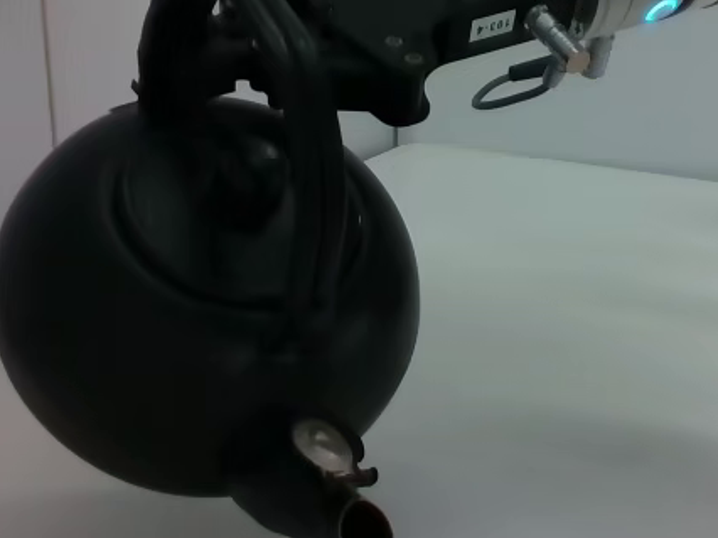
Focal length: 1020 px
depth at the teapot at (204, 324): 0.27 meters
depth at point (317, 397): 0.28 meters
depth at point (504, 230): 0.69 meters
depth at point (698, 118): 0.80 meters
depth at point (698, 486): 0.39 meters
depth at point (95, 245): 0.27 meters
